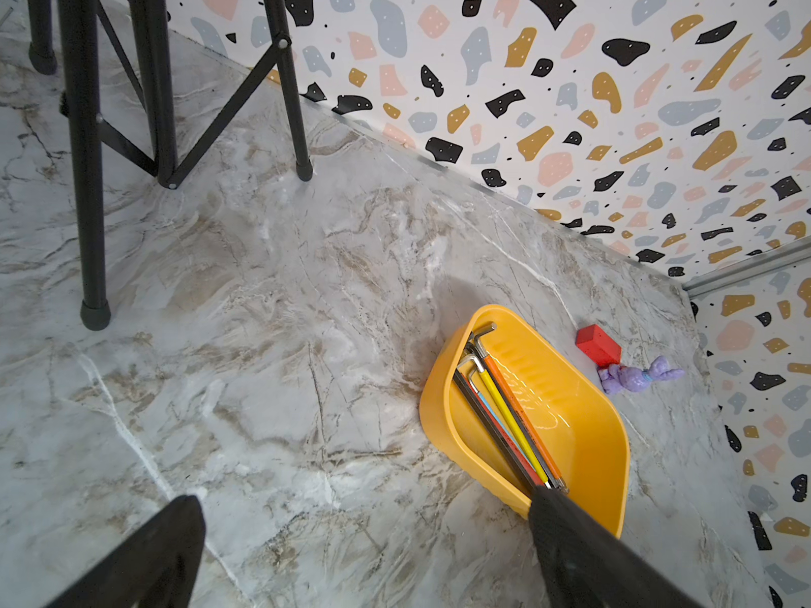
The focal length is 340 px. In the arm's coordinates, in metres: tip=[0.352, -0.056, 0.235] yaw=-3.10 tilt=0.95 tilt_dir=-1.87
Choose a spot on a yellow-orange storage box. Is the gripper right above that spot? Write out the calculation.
Yellow-orange storage box: at (434, 420)
Going straight down, the gripper lands at: (253, 484)
Gap right in the picture ≈ 0.153 m
Gap up in the picture ≈ 0.051 m
Picture right, in the arm's axes = (cos(yaw), sin(yaw)) = (cos(-3.10), sin(-3.10)) = (-0.999, -0.042)
Picture up, in the arm's axes = (-sin(yaw), cos(yaw)) = (0.042, -0.999)
Move = gap right · picture right + gap up · picture up = 0.153 · (-0.999, -0.042) + 0.051 · (0.042, -0.999) = (-0.151, -0.057) m
Goal = tip + move = (0.352, -0.056) + (-0.151, -0.057) = (0.201, -0.113) m
Length of the move = √((-0.151)² + (-0.057)²) = 0.161 m
Lined up (within 0.02 m)? 0.161 ≥ 0.02, so no
